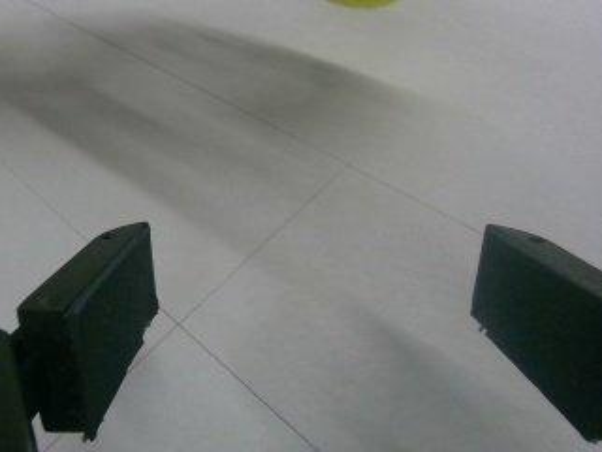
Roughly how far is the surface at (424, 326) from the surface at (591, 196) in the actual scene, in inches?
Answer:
Approximately 3.6 inches
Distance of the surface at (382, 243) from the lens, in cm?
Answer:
Approximately 14.7 centimetres
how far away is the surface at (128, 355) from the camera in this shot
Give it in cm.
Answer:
Approximately 8.5 centimetres
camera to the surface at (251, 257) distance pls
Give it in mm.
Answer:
Approximately 144 millimetres
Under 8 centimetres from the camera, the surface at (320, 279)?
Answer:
No
